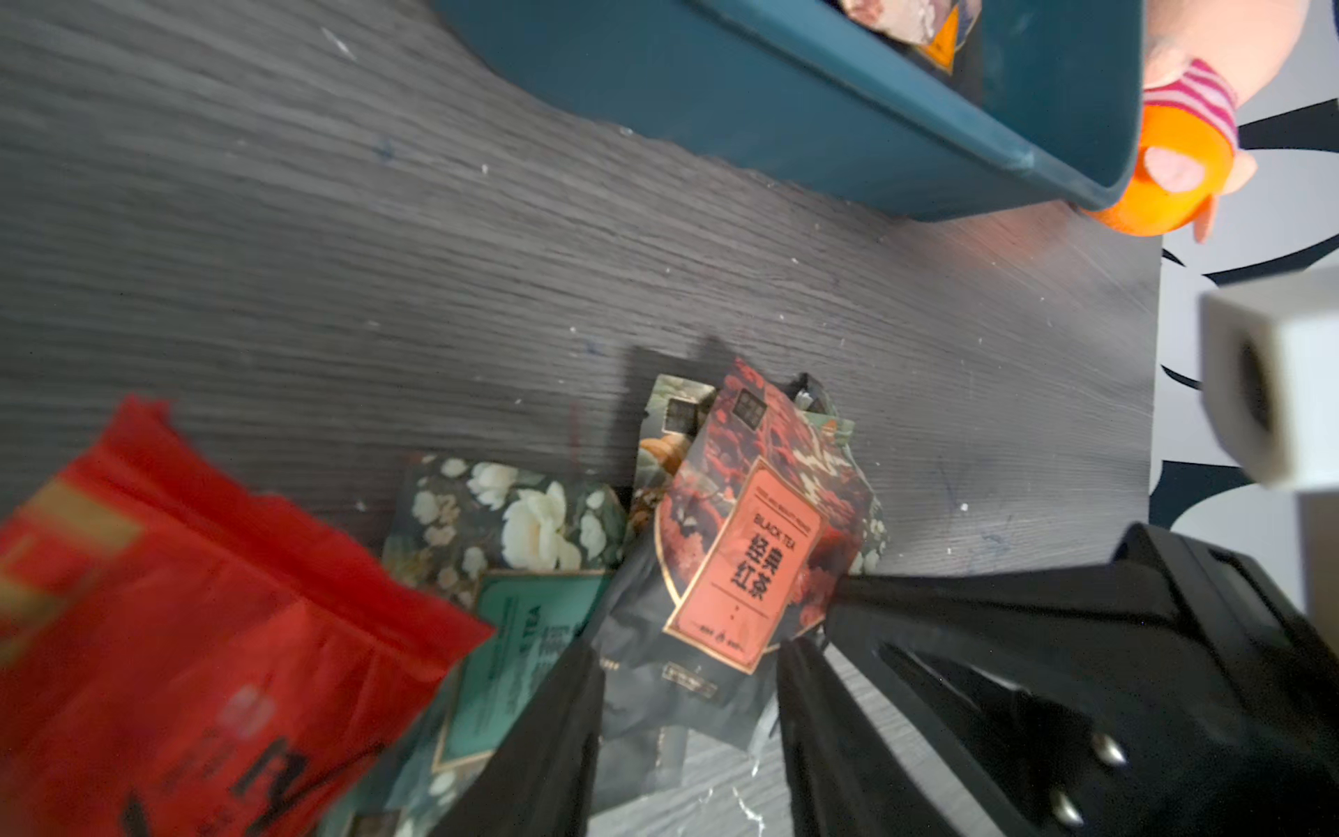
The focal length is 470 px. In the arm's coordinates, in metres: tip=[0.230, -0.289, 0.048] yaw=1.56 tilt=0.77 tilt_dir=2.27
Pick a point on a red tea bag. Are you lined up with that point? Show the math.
Red tea bag: at (181, 615)
Spot straight below the gripper: (630, 634)
Error right in the picture ≈ -0.072 m
Error up in the picture ≈ 0.025 m
Picture right, in the arm's axes = (cos(yaw), sin(yaw)) = (cos(1.56), sin(1.56)) = (0.011, 1.000)
Picture up, in the arm's axes = (-sin(yaw), cos(yaw)) = (-1.000, 0.011)
Move = error right × picture right + error up × picture up = -0.072 × (0.011, 1.000) + 0.025 × (-1.000, 0.011) = (-0.026, -0.072) m
Goal = tip + move = (0.230, -0.289) + (-0.026, -0.072) = (0.204, -0.361) m
Length of the move = √((-0.026)² + (-0.072)²) = 0.077 m
Lined up (within 0.02 m)? 0.077 ≥ 0.02, so no
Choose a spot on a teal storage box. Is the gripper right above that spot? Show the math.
Teal storage box: at (761, 107)
Spot straight below the gripper: (630, 634)
Error right in the picture ≈ 0.016 m
Error up in the picture ≈ 0.109 m
Picture right, in the arm's axes = (cos(yaw), sin(yaw)) = (cos(1.56), sin(1.56)) = (0.011, 1.000)
Picture up, in the arm's axes = (-sin(yaw), cos(yaw)) = (-1.000, 0.011)
Move = error right × picture right + error up × picture up = 0.016 × (0.011, 1.000) + 0.109 × (-1.000, 0.011) = (-0.109, 0.017) m
Goal = tip + move = (0.230, -0.289) + (-0.109, 0.017) = (0.121, -0.272) m
Length of the move = √((-0.109)² + 0.017²) = 0.110 m
Lined up (within 0.02 m)? 0.110 ≥ 0.02, so no
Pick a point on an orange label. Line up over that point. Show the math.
Orange label: at (747, 557)
Spot straight below the gripper: (630, 634)
Error right in the picture ≈ 0.033 m
Error up in the picture ≈ 0.012 m
Picture right, in the arm's axes = (cos(yaw), sin(yaw)) = (cos(1.56), sin(1.56)) = (0.011, 1.000)
Picture up, in the arm's axes = (-sin(yaw), cos(yaw)) = (-1.000, 0.011)
Move = error right × picture right + error up × picture up = 0.033 × (0.011, 1.000) + 0.012 × (-1.000, 0.011) = (-0.012, 0.033) m
Goal = tip + move = (0.230, -0.289) + (-0.012, 0.033) = (0.218, -0.256) m
Length of the move = √((-0.012)² + 0.033²) = 0.035 m
Lined up before moving (within 0.02 m)? 0.035 ≥ 0.02, so no
